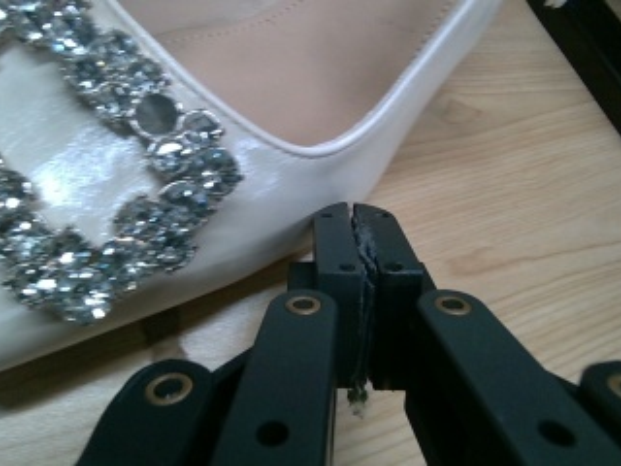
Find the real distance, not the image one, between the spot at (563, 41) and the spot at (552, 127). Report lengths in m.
0.061m

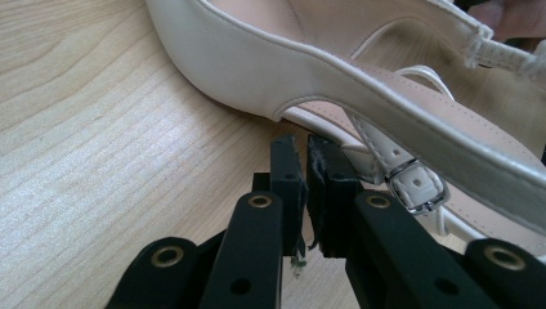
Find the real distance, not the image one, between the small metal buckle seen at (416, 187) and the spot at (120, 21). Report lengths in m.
0.138m

